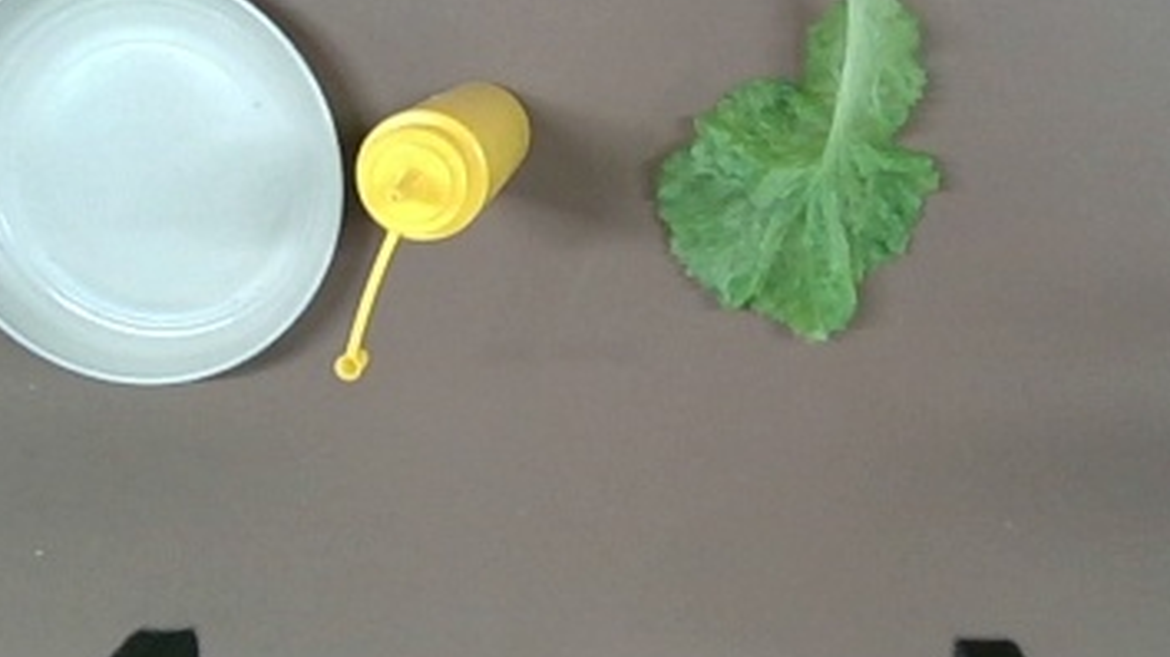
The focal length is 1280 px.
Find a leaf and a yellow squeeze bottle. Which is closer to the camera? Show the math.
Leaf: at (791, 196), depth ≈ 57.7 cm
Yellow squeeze bottle: at (434, 163), depth ≈ 44.6 cm
Depths: 44.6 < 57.7
Closer: yellow squeeze bottle
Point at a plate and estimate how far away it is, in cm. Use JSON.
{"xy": [130, 156], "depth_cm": 59.9}
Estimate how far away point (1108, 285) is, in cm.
59.9
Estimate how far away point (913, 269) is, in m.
0.601
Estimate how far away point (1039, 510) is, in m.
0.619
